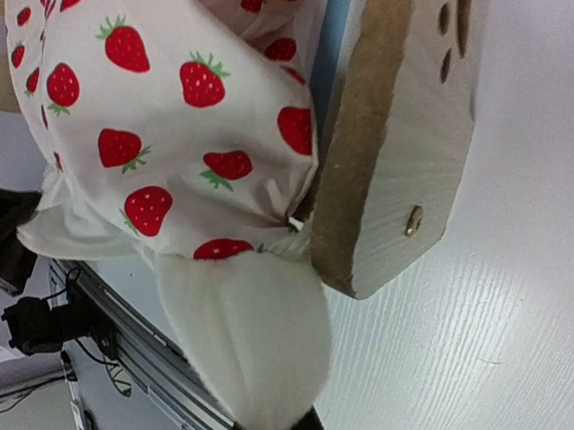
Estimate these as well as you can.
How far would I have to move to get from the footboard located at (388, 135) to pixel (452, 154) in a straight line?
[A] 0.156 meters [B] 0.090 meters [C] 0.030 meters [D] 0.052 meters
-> B
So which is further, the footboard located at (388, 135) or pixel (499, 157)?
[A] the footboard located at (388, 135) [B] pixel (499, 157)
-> B
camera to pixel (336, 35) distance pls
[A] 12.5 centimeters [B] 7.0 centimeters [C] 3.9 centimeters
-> A
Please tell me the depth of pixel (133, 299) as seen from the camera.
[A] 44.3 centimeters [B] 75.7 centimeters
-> A
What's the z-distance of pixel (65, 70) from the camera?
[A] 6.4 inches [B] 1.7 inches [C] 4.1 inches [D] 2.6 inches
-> C
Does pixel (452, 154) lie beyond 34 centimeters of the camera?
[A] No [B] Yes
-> A
